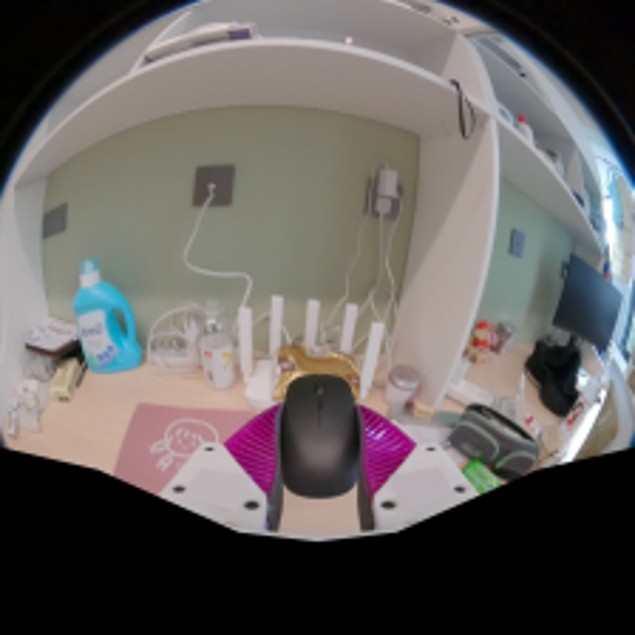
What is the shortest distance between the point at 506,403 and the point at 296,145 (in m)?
0.789

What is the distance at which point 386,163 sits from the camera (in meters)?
0.476

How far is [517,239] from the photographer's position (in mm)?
603

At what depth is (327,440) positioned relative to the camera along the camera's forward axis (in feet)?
0.376

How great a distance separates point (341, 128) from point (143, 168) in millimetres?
466

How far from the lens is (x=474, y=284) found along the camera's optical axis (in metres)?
0.358

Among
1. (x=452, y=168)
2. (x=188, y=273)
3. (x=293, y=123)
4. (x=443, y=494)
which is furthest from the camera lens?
(x=188, y=273)

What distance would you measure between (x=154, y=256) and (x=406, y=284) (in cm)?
61.3

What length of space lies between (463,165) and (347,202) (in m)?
0.270

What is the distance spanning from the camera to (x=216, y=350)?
43.5 centimetres

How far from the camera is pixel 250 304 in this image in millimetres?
562

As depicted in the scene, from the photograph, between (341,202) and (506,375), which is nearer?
(341,202)

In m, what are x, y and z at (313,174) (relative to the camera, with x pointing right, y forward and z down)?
(-0.010, 0.469, -0.304)

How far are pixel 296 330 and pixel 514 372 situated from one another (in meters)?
0.735

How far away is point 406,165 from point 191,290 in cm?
58.9

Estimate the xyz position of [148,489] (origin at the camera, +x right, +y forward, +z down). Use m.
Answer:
(-0.257, 0.230, 0.262)

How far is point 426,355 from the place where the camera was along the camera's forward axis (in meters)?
0.494

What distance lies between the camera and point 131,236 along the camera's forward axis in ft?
1.442

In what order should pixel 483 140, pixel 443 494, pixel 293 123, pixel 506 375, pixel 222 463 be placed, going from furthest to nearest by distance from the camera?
pixel 506 375
pixel 293 123
pixel 483 140
pixel 222 463
pixel 443 494

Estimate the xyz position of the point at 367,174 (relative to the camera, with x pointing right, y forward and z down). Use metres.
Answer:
(0.110, 0.483, -0.319)

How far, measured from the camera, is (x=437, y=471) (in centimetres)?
7.5

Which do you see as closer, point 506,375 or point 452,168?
point 452,168

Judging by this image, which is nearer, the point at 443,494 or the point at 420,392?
the point at 443,494
